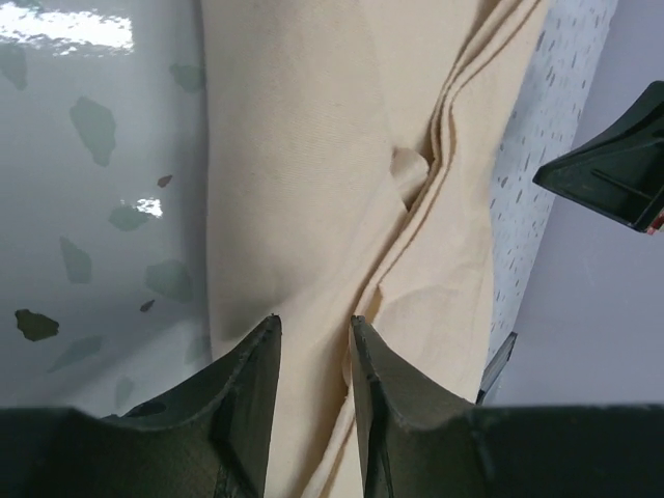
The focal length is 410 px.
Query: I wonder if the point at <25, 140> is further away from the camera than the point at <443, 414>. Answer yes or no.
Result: Yes
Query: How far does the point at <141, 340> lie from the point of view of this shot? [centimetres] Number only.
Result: 13.6
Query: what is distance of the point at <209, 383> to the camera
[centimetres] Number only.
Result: 8.5
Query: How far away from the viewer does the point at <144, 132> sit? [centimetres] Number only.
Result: 11.4
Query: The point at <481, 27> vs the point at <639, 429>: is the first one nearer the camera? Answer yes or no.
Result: No
